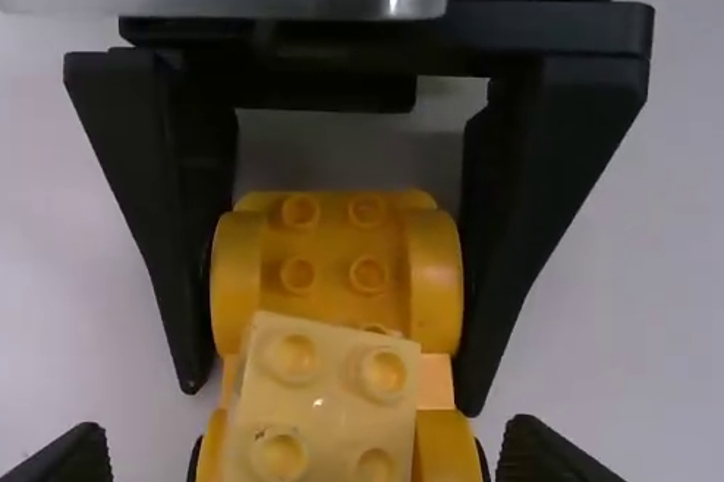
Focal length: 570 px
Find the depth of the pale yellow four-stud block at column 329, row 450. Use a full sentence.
Seen from the camera, the pale yellow four-stud block at column 329, row 450 lies at a depth of 10.0cm.
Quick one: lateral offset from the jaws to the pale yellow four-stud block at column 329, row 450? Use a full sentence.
For the fingers to line up with the pale yellow four-stud block at column 329, row 450, the hand should shift 0.4cm right.
